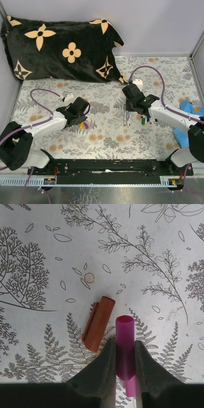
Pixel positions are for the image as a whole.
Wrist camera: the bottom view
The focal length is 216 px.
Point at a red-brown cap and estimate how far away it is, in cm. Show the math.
Pixel: (98, 322)
Endpoints: (88, 349), (106, 296)
Apparent size = sqrt((106 - 88)**2 + (349 - 296)**2) = 56 px
Physical size ~ 4.2 cm
Depth = focal length * physical size / apparent size = 216 * 4.2 / 56 = 16.2 cm
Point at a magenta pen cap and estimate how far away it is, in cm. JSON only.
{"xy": [124, 330], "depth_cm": 12.4}
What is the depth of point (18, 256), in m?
0.142
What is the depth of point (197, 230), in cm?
16.5
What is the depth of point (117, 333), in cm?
12.6
